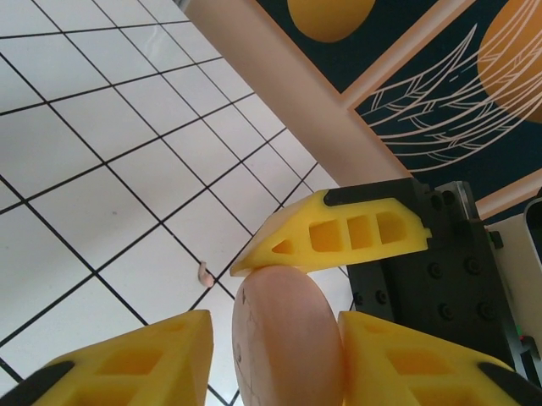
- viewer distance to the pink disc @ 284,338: 81 millimetres
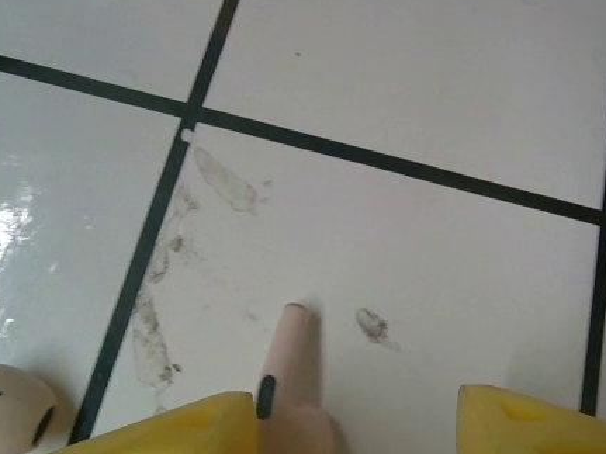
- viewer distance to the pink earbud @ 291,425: 107 millimetres
